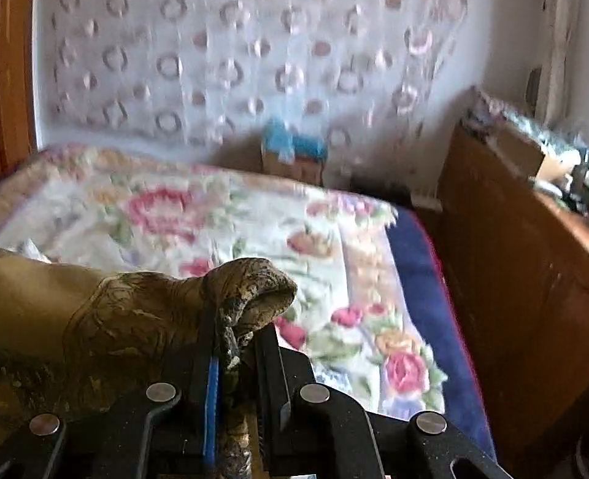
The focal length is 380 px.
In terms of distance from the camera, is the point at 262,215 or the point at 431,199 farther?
the point at 431,199

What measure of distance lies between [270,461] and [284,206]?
1031 mm

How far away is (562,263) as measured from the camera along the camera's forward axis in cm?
106.8

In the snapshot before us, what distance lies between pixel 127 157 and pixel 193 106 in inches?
28.30

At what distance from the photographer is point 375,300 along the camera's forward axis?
0.789 meters

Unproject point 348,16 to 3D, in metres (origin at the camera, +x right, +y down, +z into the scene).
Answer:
(0.294, -1.057, 1.600)

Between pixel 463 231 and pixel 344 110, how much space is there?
836 millimetres

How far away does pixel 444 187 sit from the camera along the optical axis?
6.465ft

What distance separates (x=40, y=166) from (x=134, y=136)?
2.891 ft

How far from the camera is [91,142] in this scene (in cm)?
181.7

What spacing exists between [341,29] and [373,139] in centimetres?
58.8

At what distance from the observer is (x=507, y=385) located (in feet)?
3.932

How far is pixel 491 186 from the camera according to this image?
1.552 m

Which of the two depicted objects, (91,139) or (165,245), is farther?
(91,139)

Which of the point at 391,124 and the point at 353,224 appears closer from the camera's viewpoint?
the point at 353,224

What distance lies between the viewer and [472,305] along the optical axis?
1.553 metres

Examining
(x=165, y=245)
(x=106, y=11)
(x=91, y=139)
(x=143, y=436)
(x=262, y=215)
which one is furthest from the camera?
(x=91, y=139)

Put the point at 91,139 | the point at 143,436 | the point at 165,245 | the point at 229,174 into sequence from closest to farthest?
the point at 143,436
the point at 165,245
the point at 229,174
the point at 91,139

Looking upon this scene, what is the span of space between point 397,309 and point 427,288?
13.8 cm

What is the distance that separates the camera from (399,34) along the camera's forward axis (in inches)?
64.69

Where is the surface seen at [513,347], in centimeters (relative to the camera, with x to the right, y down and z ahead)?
(84.3, 40.7, 123.2)

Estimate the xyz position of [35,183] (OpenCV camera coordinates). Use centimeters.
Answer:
(-74.3, -15.9, 90.8)

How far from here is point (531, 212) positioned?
1.262 meters
